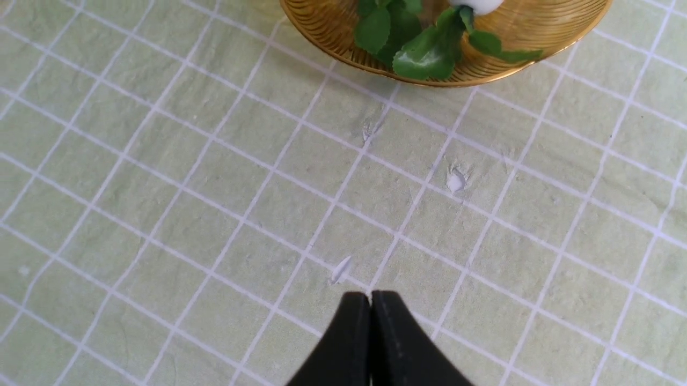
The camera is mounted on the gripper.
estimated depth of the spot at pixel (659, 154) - 33 centimeters
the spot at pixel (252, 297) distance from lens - 31 centimeters
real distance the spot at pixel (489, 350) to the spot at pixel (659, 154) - 17 centimeters
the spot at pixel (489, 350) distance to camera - 30 centimeters
